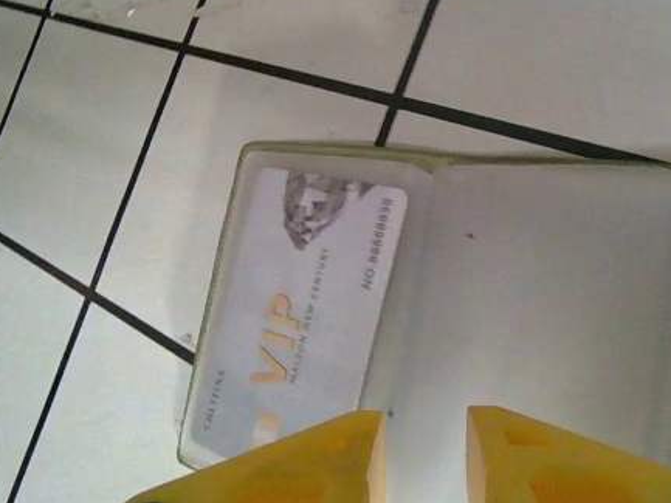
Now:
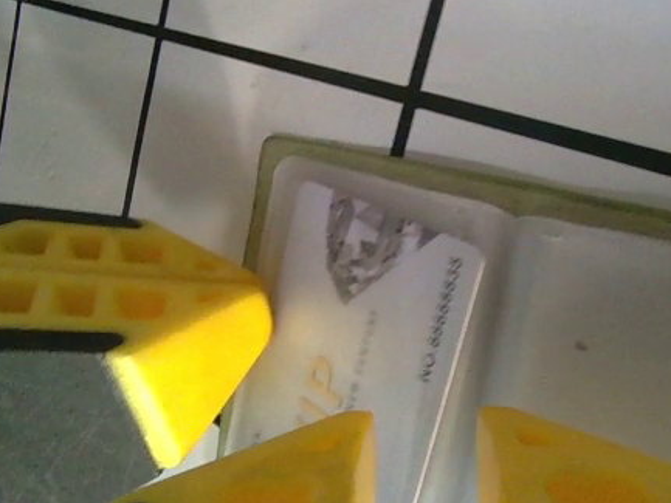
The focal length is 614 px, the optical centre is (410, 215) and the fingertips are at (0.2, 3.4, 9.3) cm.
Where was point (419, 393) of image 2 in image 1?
[362, 300]
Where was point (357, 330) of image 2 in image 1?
[311, 266]
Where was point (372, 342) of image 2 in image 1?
[324, 272]
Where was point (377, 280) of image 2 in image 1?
[327, 227]
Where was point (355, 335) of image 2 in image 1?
[309, 270]
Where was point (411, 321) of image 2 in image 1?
[354, 249]
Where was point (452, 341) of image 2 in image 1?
[387, 256]
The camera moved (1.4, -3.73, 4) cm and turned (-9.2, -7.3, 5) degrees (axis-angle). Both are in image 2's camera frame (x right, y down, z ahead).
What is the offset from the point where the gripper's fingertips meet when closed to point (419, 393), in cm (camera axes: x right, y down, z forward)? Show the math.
Same point in image 1: (362, 300)
Lens distortion: small
With the camera's turn undone = (362, 300) rotated by (9.2, 7.3, -5) degrees = (444, 201)
Shift in y = 201 - 393 = -192 px
Pixels from centre = 201 - 215 = -14 px
Depth = (focal length · move down - pixels from centre · move ahead) / shift = (614 · (-3.73) - (-14) · 4) / (-192) = (-2290.22 - (-56)) / (-192) = -2234.22 / (-192) = 11.6 cm
Right of the camera = (x - centre x) · depth / focal length = (419 - 410) · 11.6 / 614 = 0.2 cm
Down from the camera = (y - centre y) · depth / focal length = (393 - 215) · 11.6 / 614 = 3.4 cm
Offset = (right, down, depth) - fingertips = (0.2, 3.4, 11.6) - (0.2, 3.4, 9.3) = (0.0, 0.0, 2.3) cm
Between the fingers? no
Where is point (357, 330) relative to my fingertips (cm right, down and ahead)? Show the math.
Same point in image 1: (311, 266)
Lens distortion: small
With the camera's turn undone = (311, 266) rotated by (9.2, 7.3, -5) degrees = (391, 172)
Shift in y = 172 - 330 = -158 px
Pixels from centre = 172 - 215 = -43 px
Depth = (focal length · move down - pixels from centre · move ahead) / shift = (614 · (-3.73) - (-43) · 4) / (-158) = (-2290.22 - (-172)) / (-158) = -2118.22 / (-158) = 13.4 cm
Right of the camera = (x - centre x) · depth / focal length = (357 - 410) · 13.4 / 614 = -1.2 cm
Down from the camera = (y - centre y) · depth / focal length = (330 - 215) · 13.4 / 614 = 2.5 cm
Offset = (right, down, depth) - fingertips = (-1.2, 2.5, 13.4) - (0.2, 3.4, 9.3) = (-1.4, -0.9, 4.1) cm
Between the fingers? no
